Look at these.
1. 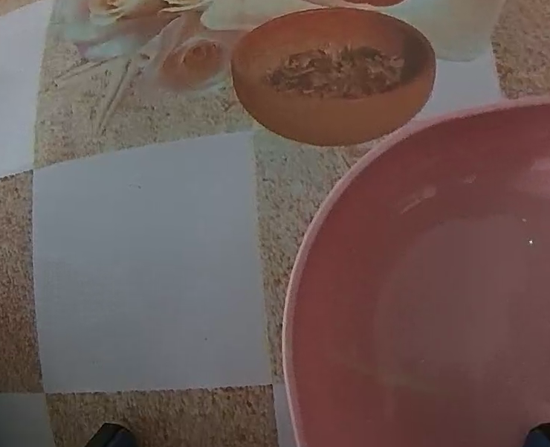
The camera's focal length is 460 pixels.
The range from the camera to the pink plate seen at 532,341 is 98 mm.
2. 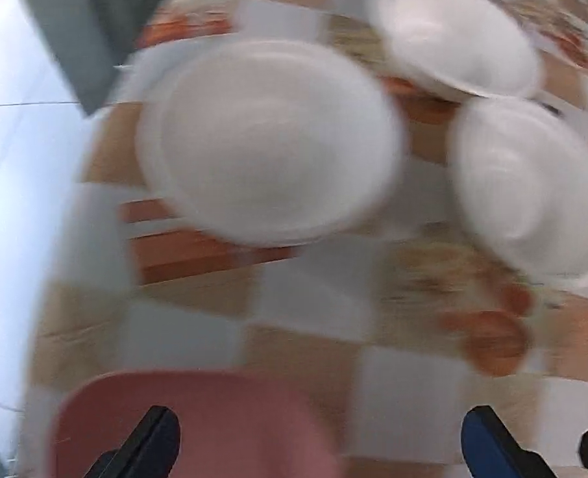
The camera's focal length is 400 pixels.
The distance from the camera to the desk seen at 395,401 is 205 mm.
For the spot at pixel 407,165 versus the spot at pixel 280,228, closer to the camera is the spot at pixel 280,228.
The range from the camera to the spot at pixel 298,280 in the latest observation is 222 mm.
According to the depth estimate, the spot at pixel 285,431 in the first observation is 103 mm from the camera.
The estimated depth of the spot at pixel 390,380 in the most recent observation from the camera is 209 mm.
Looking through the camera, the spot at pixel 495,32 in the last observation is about 261 mm away.
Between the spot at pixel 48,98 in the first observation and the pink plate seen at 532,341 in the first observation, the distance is 148 mm.
